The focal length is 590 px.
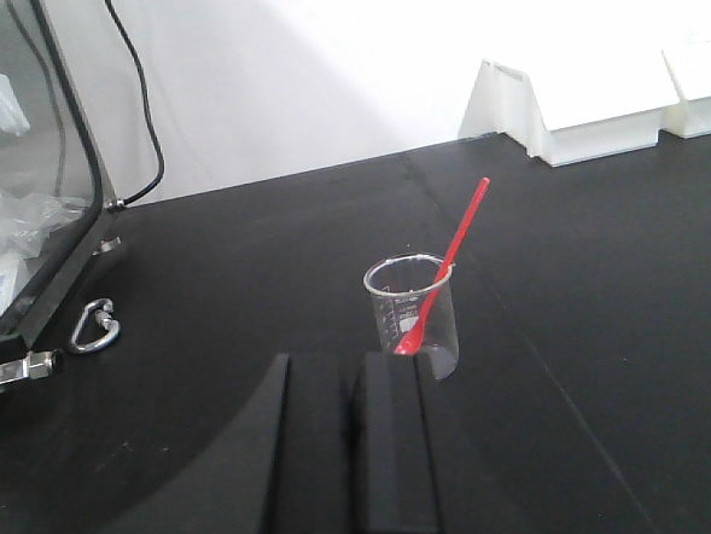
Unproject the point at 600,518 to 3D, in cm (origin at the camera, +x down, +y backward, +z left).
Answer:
(12.0, -29.4, -11.7)

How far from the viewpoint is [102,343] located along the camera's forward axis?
0.526m

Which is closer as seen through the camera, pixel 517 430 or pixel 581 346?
pixel 517 430

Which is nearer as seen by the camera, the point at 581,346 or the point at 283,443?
the point at 283,443

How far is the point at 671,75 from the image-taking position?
2.273ft

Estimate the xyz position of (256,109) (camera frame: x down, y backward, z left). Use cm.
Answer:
(-22.9, -86.0, 14.3)

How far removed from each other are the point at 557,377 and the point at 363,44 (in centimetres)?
60.2

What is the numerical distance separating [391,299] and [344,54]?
0.568 m

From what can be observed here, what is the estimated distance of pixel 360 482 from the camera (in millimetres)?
82

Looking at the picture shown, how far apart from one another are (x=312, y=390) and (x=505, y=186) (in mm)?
631

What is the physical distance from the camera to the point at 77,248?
0.614m

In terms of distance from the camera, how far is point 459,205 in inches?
26.33

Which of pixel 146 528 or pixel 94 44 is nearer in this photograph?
pixel 146 528

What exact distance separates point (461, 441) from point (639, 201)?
0.575 meters

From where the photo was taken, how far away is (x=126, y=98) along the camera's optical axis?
0.839 m

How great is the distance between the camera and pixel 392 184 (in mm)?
773

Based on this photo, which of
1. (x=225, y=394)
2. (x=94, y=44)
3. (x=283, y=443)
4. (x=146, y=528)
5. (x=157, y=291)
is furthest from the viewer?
(x=94, y=44)

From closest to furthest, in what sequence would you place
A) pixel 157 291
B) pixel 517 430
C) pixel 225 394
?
pixel 517 430 < pixel 225 394 < pixel 157 291

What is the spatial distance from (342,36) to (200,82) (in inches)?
8.24

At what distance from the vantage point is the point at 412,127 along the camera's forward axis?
35.18 inches

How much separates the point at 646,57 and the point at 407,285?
0.493 meters

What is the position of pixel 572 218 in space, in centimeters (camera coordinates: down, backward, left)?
(-4.8, -58.6, -21.2)

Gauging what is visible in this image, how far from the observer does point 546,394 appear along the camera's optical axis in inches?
14.75
